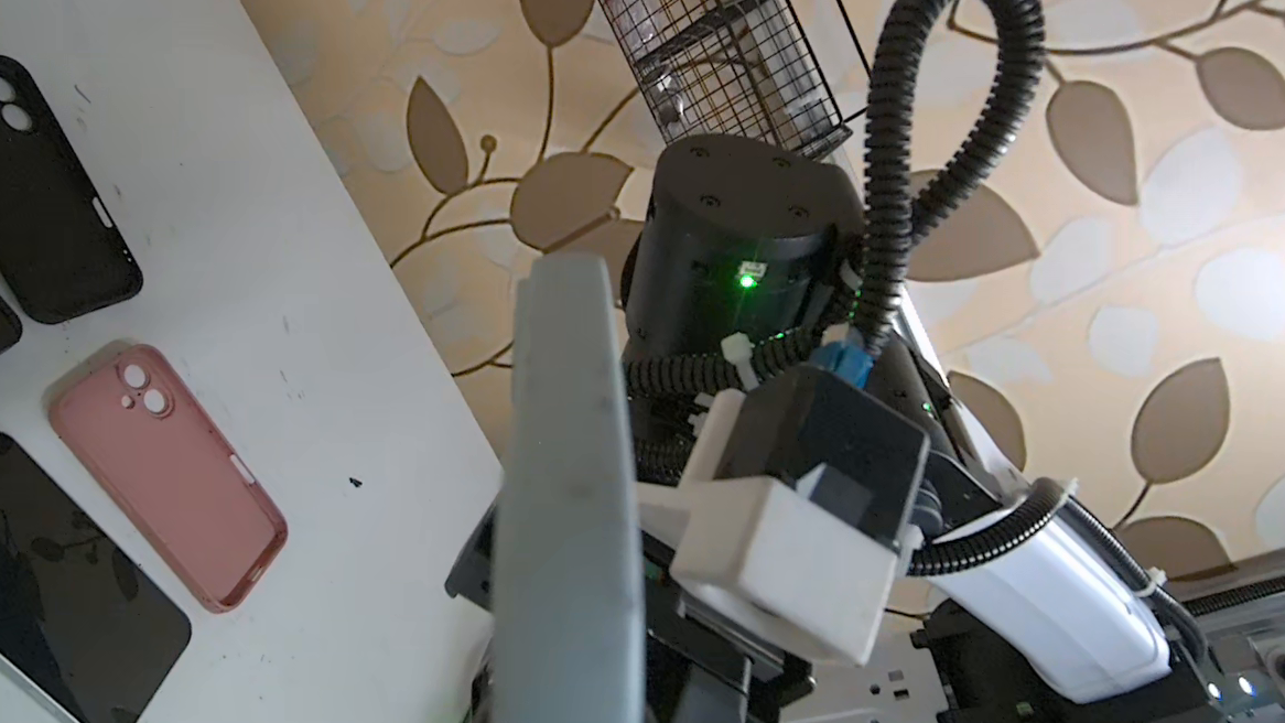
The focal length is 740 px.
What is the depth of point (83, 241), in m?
0.44
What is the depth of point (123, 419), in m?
0.42
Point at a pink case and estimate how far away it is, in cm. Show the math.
Position in the image: (166, 475)
Edges: (84, 364), (263, 575)
Apparent size = sqrt((263 - 84)^2 + (575 - 364)^2) = 277 px
Physical size ≈ 15.7 cm
Depth = focal length * physical size / apparent size = 740 * 15.7 / 277 = 41.9 cm
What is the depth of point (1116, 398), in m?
0.65
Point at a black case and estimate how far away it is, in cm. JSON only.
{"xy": [12, 183], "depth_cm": 41.9}
